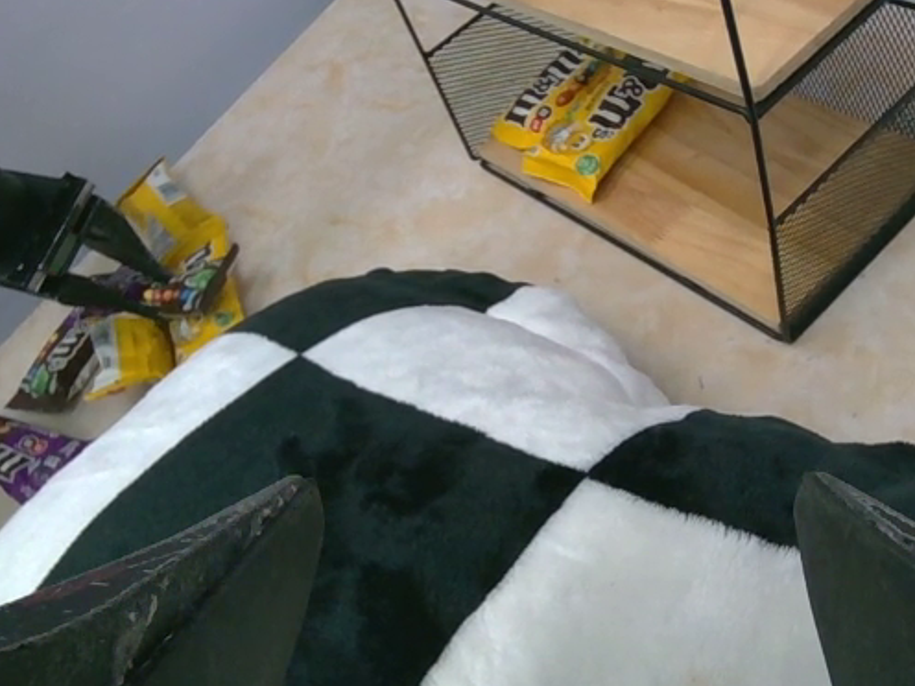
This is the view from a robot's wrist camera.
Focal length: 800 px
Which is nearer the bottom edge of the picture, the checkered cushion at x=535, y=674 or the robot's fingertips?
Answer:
the checkered cushion at x=535, y=674
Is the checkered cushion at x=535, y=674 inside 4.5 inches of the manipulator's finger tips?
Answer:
yes
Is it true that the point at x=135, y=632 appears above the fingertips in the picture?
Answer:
no
